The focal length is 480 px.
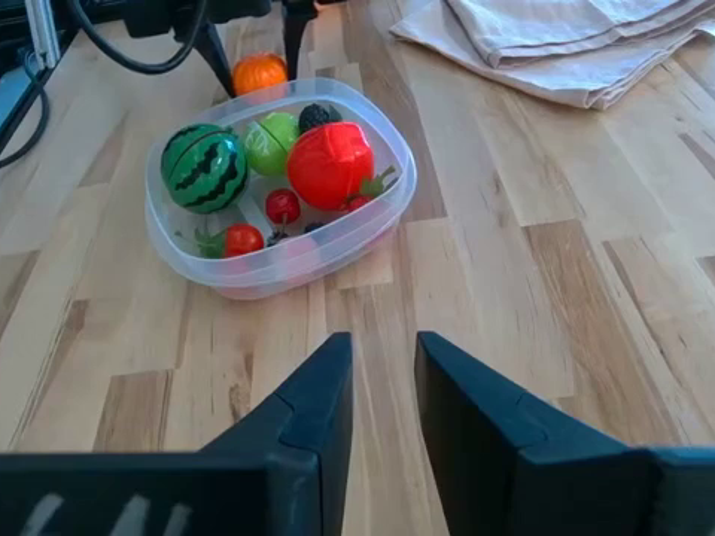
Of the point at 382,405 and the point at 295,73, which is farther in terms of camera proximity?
the point at 295,73

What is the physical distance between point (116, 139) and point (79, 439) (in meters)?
0.29

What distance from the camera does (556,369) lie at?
0.815 ft

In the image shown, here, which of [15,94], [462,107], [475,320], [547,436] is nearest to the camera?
[547,436]

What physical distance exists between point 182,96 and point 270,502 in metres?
0.51

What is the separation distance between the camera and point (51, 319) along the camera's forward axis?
1.012 ft

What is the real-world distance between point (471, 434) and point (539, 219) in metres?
0.27

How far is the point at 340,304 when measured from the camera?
29.0cm

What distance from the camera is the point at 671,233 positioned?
11.67 inches

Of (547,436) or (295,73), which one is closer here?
(547,436)

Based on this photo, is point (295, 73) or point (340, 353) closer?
point (340, 353)

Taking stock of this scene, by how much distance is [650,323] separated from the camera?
259 millimetres

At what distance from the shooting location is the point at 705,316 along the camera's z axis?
0.847ft

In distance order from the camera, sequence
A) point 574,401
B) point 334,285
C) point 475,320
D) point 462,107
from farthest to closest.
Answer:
point 462,107 → point 334,285 → point 475,320 → point 574,401

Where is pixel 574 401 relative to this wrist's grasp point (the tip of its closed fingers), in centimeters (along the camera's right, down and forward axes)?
(9.8, 4.6, 12.8)

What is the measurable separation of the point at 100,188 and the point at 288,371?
9.83 inches

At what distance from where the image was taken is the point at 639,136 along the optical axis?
1.169ft

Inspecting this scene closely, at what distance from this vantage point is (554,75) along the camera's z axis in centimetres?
40.9

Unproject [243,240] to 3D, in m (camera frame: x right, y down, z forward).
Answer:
(-0.070, -0.017, 0.294)

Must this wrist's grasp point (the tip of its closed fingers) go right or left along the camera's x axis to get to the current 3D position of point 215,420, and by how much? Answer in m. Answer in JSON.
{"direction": "left", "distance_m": 0.083}

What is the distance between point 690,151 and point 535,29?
0.20 metres

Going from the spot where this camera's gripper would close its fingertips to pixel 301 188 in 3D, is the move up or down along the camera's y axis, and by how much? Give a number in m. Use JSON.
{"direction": "up", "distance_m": 0.069}

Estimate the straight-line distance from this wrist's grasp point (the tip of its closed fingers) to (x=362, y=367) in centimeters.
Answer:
15.7

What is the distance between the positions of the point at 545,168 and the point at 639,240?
0.08 metres

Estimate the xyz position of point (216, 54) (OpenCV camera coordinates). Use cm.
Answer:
(-11.4, -17.3, 38.8)

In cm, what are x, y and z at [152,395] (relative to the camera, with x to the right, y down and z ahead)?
(-11.4, 7.1, 26.5)

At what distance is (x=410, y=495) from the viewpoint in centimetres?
21.7
